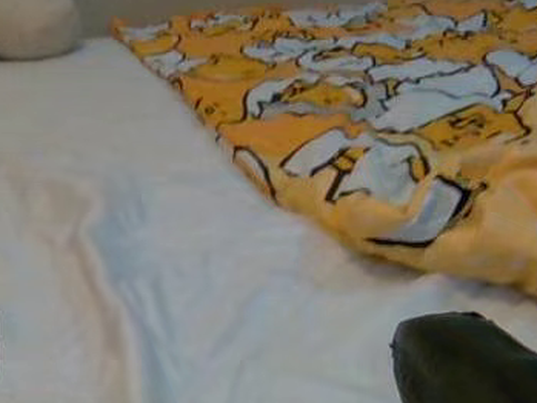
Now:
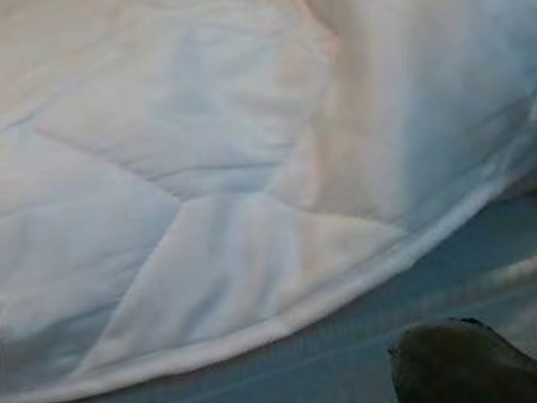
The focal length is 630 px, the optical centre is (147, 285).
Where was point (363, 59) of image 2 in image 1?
out of view
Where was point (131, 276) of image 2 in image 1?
out of view
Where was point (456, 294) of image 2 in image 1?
out of view
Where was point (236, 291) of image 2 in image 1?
out of view
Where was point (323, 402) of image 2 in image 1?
out of view
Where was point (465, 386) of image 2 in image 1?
on the gripper
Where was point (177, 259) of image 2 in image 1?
out of view
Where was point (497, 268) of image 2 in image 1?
out of view
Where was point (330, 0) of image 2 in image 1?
out of view
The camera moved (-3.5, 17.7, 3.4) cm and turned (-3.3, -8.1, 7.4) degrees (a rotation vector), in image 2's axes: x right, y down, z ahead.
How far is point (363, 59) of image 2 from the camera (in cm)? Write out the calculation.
Match in image 1: out of view, so can't triangulate
Estimated depth ≈ 25.6 cm
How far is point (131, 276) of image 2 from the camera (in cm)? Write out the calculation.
Match in image 1: out of view, so can't triangulate
Estimated depth ≈ 24.4 cm
